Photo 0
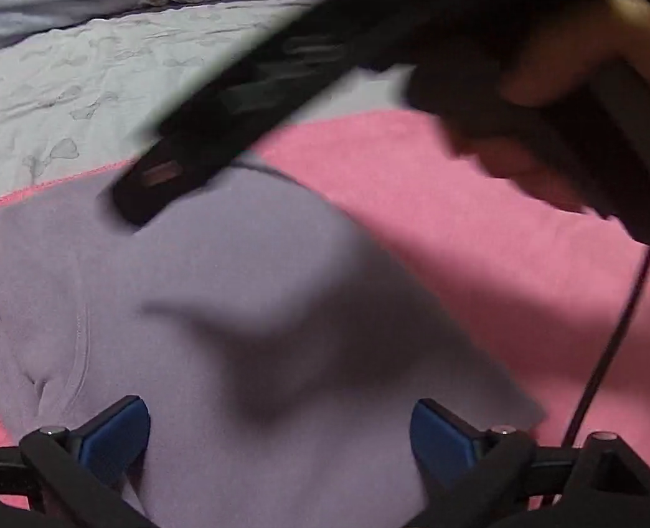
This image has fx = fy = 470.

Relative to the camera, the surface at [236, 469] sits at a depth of 135 mm.
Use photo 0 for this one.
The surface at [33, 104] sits 396 mm from the camera.
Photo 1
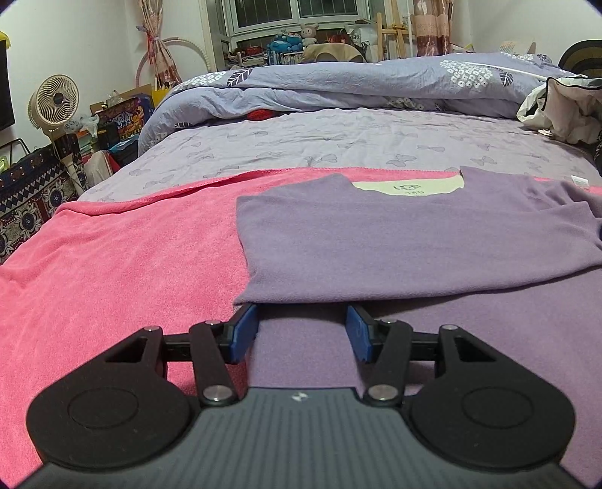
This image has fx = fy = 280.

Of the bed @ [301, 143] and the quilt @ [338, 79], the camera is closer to the bed.
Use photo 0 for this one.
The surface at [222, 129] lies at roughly 113 mm from the camera.
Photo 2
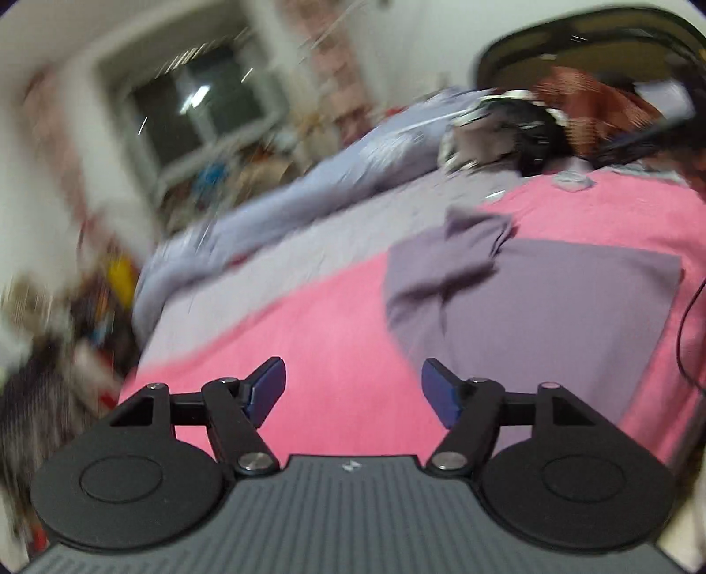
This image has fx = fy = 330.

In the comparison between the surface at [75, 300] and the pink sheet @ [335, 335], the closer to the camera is the pink sheet @ [335, 335].
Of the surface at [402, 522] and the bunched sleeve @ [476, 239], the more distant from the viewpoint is the bunched sleeve @ [476, 239].
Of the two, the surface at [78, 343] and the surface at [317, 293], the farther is the surface at [78, 343].
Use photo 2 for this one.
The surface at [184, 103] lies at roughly 2570 mm from the camera.
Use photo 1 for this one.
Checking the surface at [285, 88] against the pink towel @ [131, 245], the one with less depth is the pink towel @ [131, 245].
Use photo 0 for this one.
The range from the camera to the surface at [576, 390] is 205 mm.
